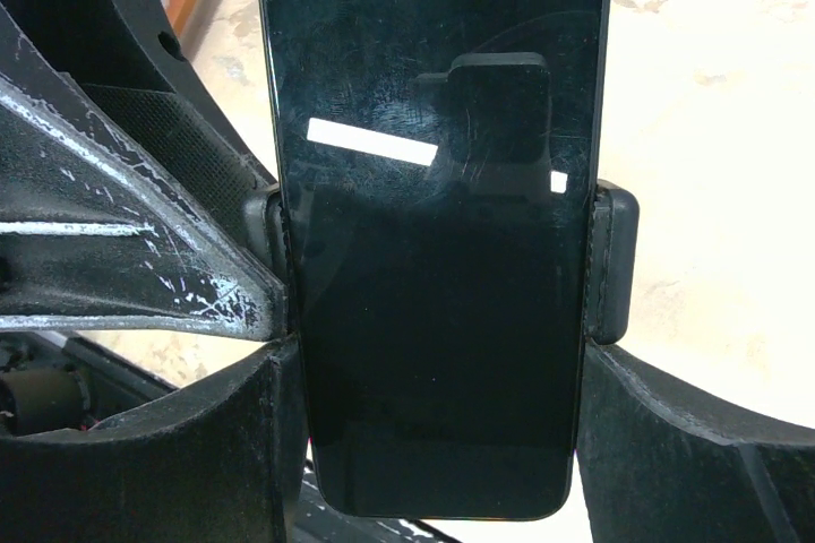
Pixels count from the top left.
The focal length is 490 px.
The camera depth at the black phone seen at [437, 93] is ten centimetres.
